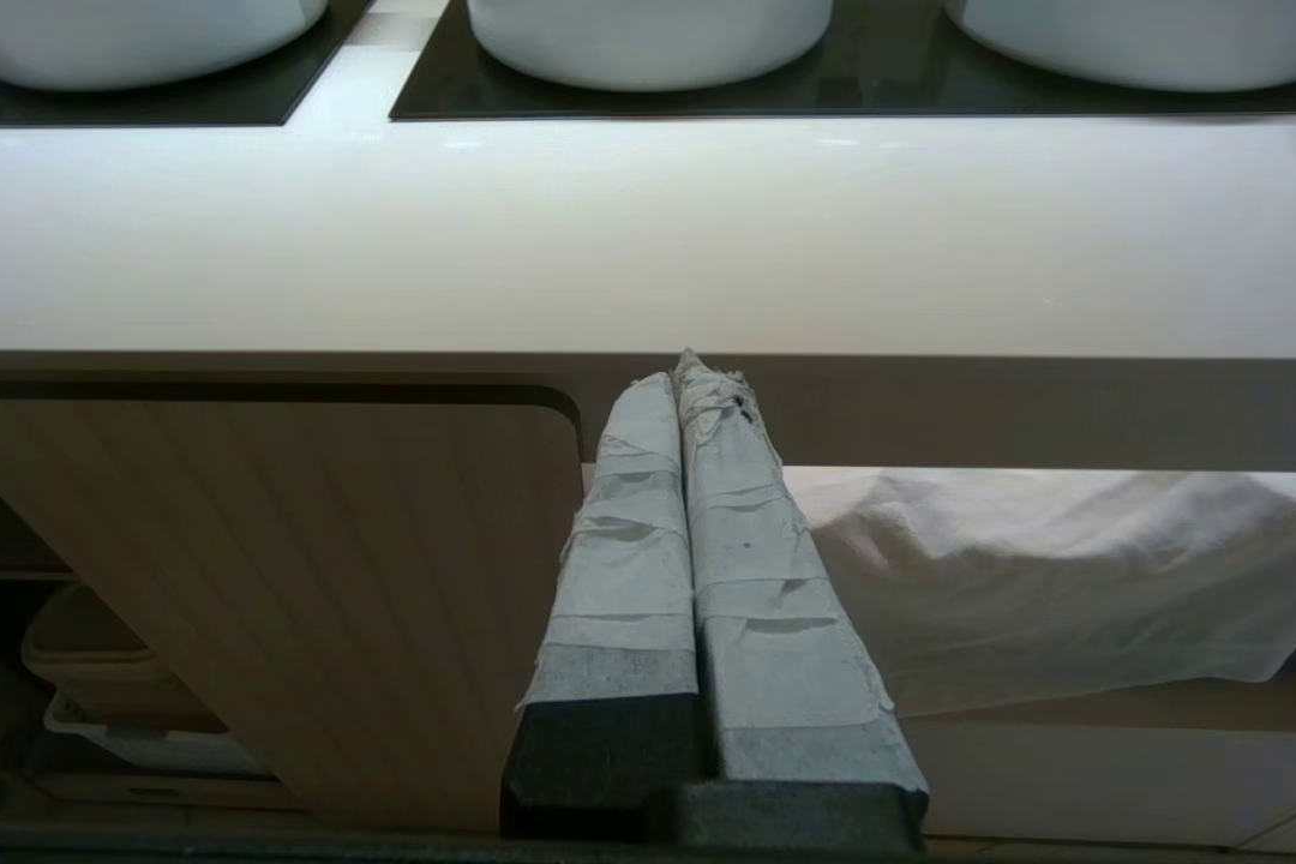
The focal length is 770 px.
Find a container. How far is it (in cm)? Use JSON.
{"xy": [640, 46], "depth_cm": 55.0}
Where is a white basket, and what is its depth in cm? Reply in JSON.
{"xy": [165, 751], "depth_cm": 96.5}
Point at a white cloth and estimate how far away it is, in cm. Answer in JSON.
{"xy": [1039, 583], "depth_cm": 66.0}
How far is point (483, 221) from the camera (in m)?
0.468
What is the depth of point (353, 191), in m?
0.499
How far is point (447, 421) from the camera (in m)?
0.422
